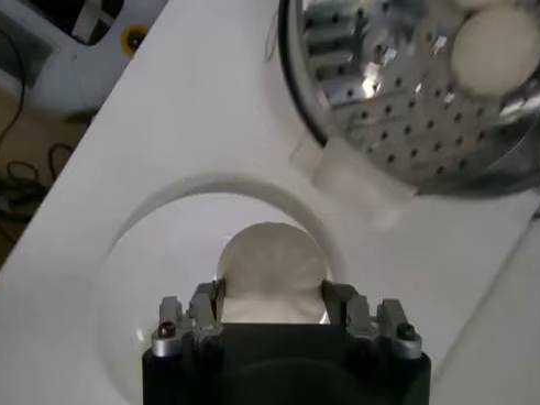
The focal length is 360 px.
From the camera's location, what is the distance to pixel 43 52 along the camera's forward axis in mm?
870

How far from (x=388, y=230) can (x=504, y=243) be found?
0.182 m

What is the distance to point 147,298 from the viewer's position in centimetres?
46.2

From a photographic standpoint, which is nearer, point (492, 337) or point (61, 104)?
point (492, 337)

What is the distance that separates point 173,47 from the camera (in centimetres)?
45.0

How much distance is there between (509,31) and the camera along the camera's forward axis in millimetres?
322

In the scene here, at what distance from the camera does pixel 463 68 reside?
1.116 feet

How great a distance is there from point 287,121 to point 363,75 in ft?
0.505

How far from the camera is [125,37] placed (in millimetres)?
900

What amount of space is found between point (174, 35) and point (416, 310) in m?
0.503

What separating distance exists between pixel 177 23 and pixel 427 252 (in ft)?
1.511

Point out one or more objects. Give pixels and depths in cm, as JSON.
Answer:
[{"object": "held bun", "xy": [272, 274], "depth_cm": 23.1}]

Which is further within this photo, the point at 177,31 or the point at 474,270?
the point at 474,270

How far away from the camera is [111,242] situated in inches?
17.87

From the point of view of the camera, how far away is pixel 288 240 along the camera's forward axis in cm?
24.0

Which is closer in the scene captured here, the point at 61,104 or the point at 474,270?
the point at 474,270

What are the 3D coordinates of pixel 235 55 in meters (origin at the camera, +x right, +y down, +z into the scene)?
(-0.044, -0.189, 0.463)

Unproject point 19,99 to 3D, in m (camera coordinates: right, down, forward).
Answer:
(-0.643, -0.263, 0.894)
